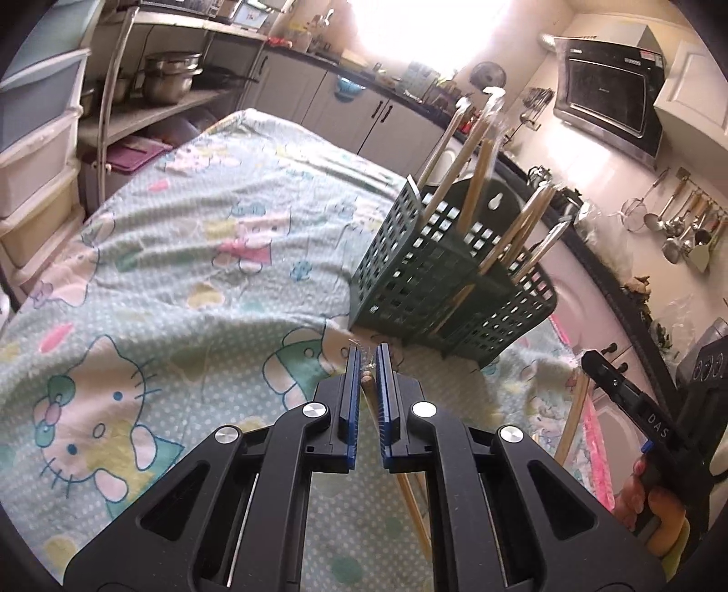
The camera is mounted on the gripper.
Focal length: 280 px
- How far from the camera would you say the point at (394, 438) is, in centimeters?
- 6.9 cm
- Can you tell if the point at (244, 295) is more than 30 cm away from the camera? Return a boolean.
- false
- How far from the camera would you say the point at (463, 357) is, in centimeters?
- 28.6 cm
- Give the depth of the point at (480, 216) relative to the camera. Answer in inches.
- 9.7 in
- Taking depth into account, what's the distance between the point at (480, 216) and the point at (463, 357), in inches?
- 5.9 in
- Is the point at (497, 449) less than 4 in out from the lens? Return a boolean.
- true
